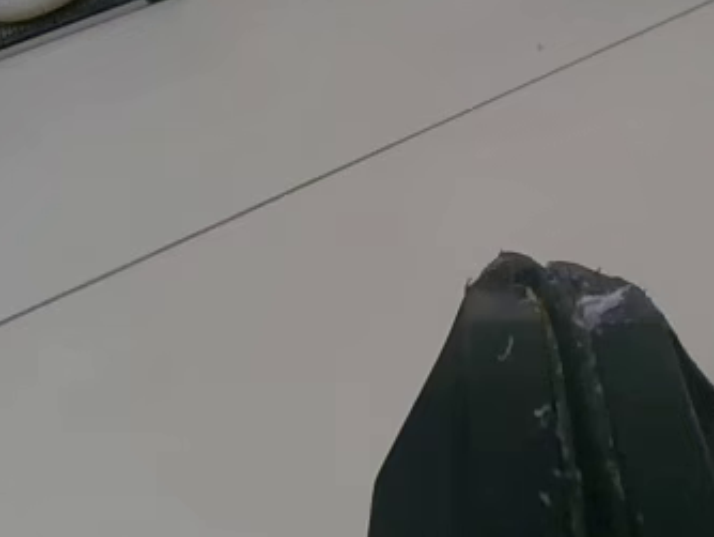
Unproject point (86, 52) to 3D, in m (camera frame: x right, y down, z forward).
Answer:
(-0.128, -0.103, 0.416)

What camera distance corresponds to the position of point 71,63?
41.1cm

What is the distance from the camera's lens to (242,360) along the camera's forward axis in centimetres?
22.6

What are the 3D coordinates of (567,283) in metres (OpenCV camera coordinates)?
(0.020, 0.002, 0.080)

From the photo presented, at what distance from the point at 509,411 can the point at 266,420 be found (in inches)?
5.79

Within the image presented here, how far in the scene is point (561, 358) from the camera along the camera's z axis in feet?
0.237

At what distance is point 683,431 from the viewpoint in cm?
6.4

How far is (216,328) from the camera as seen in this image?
239 mm

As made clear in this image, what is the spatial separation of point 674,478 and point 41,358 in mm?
219

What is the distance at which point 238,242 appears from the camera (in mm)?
266

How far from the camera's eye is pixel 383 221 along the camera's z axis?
0.255m

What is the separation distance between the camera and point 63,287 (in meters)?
0.272

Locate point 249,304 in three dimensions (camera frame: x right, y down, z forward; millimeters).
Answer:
(-29, 10, 243)

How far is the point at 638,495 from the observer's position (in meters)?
0.059

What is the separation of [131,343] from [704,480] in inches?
7.96
